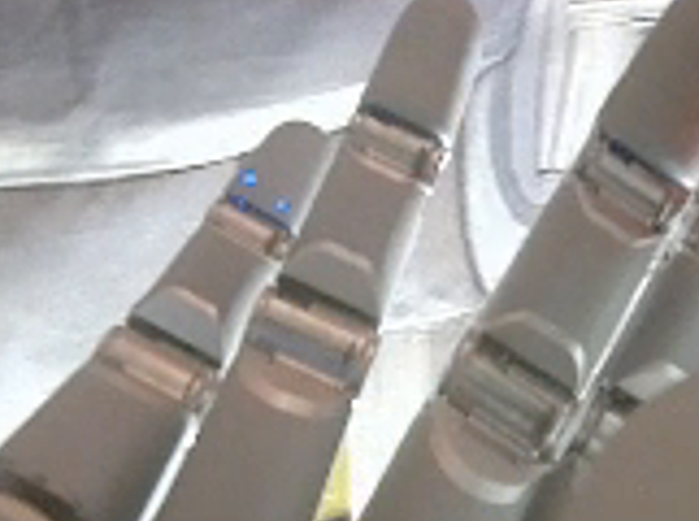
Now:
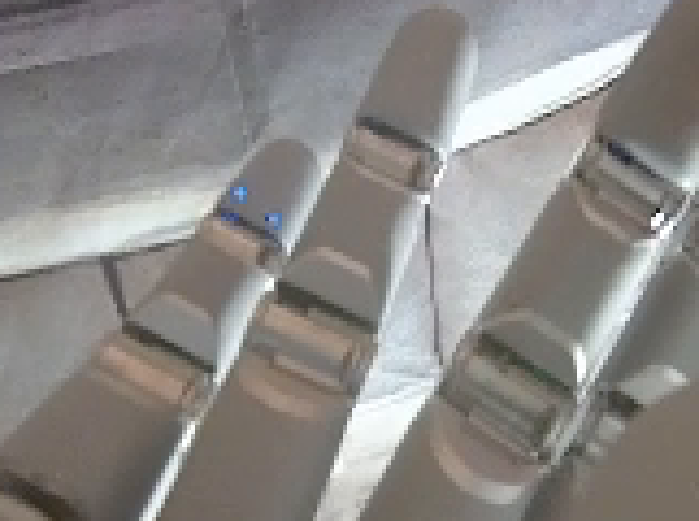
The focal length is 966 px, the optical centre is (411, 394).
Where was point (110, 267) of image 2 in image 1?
out of view
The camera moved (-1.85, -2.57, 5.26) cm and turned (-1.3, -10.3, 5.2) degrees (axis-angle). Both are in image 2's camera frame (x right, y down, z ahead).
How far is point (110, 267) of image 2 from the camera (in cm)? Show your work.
In image 1: out of view, so can't triangulate
Estimated depth ≈ 52.7 cm
